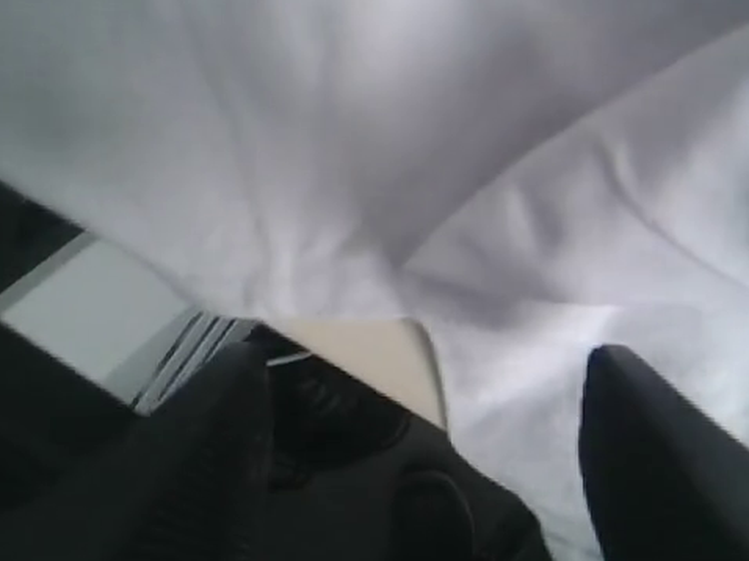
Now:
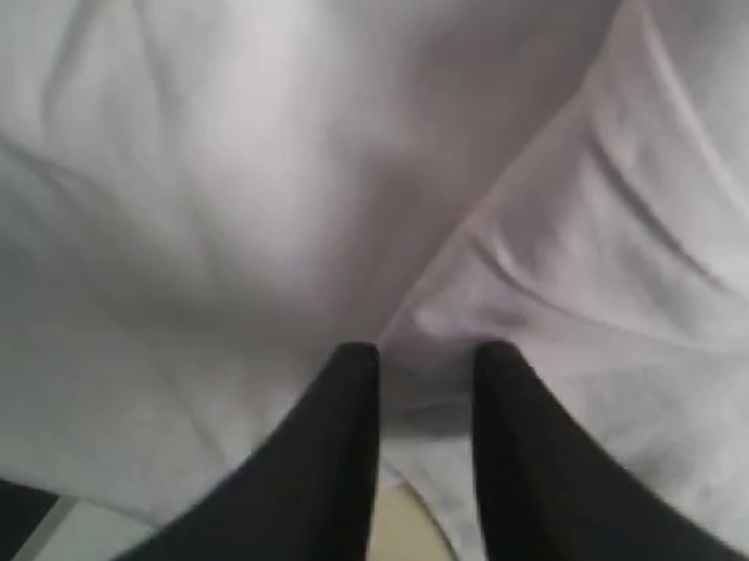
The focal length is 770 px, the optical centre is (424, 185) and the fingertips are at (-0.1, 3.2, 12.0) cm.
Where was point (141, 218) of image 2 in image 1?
[277, 9]
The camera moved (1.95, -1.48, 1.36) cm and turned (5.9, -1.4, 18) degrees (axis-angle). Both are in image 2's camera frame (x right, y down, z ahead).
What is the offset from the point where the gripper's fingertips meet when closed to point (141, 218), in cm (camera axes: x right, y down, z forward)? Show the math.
Match in image 1: (277, 9)
Lens distortion: small
Corrected for the turn = (277, 9) rotated by (-5.9, 1.4, -18) degrees = (264, 140)
Disparity in x = 264 - 141 = 123 px
Pixels from centre = 264 - 424 = -160 px
Depth = (focal length * move right - pixels from centre * move ahead) / disparity = (770 * 1.95 - (-160) * 1.36) / 123 = (1501.5 - (-217.6)) / 123 = 1719.1 / 123 = 14.0 cm
Right of the camera = (x - centre x) * depth / focal length = (141 - 424) * 14.0 / 770 = -5.1 cm
Down from the camera = (y - centre y) * depth / focal length = (218 - 185) * 14.0 / 770 = 0.6 cm
From the fingertips = (right, down, depth) - fingertips = (-5.1, 0.6, 14.0) - (-0.1, 3.2, 12.0) = (-5.0, -2.6, 2.0) cm
Between the fingers? no
